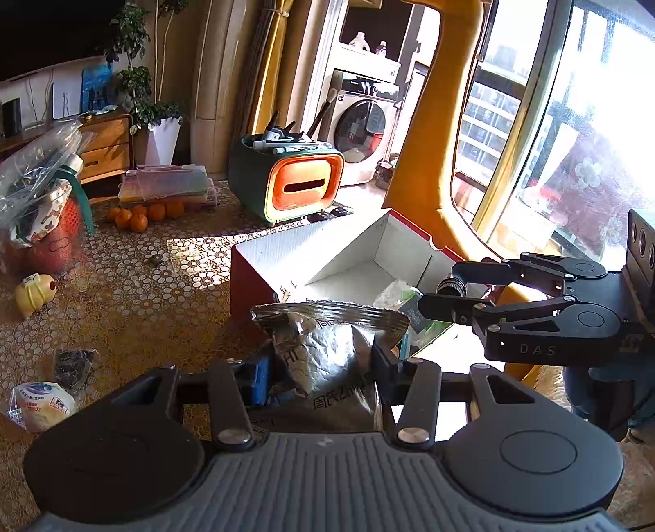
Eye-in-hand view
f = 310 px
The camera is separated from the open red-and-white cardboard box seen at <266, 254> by 36.4 cm.
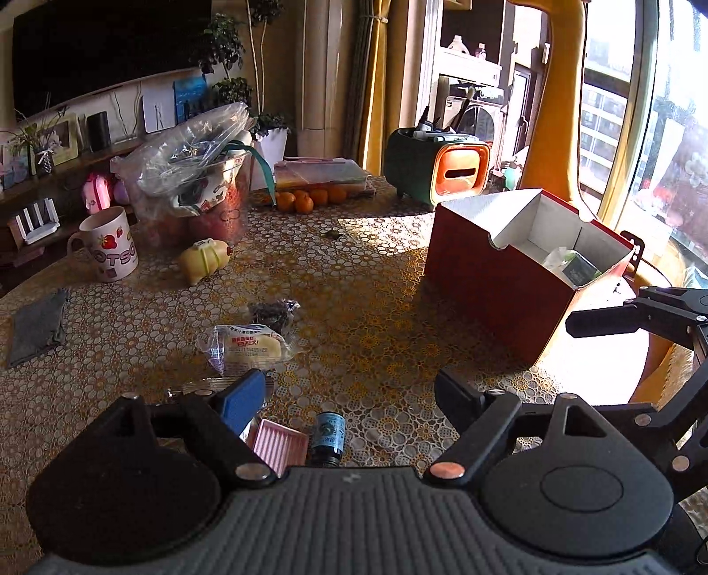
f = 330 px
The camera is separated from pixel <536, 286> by 29.7 cm.
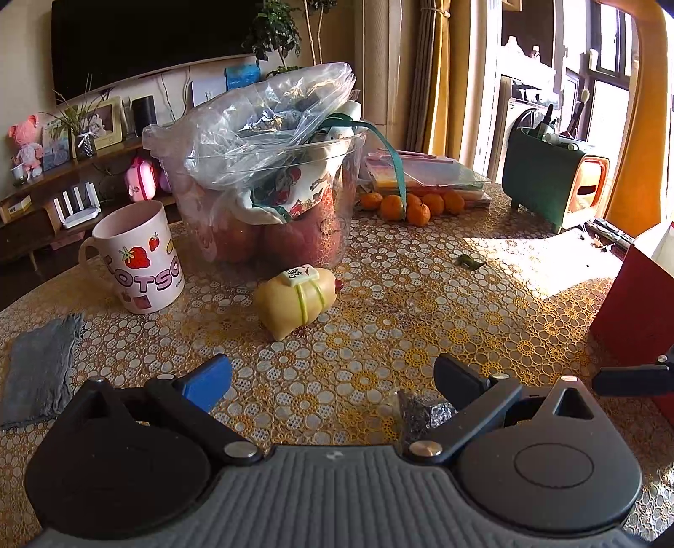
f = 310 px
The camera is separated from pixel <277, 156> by 27.3 cm.
